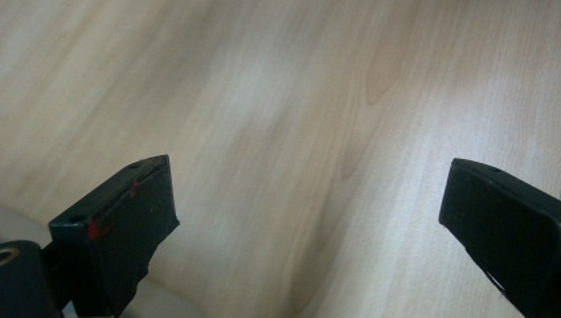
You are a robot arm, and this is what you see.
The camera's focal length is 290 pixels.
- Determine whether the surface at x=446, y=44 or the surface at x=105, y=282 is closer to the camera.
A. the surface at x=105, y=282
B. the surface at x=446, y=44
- A. the surface at x=105, y=282
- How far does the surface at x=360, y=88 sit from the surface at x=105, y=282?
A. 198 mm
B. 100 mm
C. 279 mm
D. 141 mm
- A. 198 mm
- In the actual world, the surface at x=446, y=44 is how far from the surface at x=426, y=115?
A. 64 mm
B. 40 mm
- A. 64 mm
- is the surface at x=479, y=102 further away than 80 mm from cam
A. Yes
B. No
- A. Yes
